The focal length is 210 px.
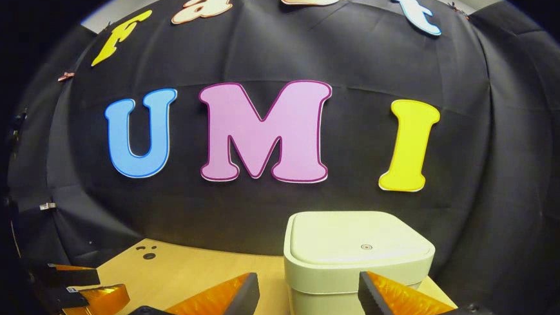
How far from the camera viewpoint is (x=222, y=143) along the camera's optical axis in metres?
0.547

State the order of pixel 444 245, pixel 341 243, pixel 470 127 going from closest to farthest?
pixel 341 243, pixel 470 127, pixel 444 245

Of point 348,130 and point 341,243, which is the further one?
point 348,130

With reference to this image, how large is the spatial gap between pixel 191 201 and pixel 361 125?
1.859 feet

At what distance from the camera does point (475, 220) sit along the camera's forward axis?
0.438 m

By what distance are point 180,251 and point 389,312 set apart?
2.725 ft

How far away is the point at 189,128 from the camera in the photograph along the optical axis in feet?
1.783

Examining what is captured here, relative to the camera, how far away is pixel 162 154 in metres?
0.553

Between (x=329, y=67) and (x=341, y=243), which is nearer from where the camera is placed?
(x=341, y=243)

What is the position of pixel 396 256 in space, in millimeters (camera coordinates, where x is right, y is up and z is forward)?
(135, -128, 186)

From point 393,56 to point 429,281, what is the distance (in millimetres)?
768

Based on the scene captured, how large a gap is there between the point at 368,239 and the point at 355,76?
0.457 meters

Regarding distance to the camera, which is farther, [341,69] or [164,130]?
[164,130]

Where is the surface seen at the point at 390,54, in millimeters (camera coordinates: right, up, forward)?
(297, 356, 461)

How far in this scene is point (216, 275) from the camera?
533 millimetres

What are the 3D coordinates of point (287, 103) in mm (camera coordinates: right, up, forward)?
(17, 159, 515)

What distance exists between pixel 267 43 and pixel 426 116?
501mm

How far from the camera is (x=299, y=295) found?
0.193 m

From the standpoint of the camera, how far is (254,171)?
558 millimetres

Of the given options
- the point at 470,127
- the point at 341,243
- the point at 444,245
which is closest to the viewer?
the point at 341,243

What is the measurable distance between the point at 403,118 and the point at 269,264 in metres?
0.672

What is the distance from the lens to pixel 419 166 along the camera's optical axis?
50.4 centimetres

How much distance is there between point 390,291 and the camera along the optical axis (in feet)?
0.272
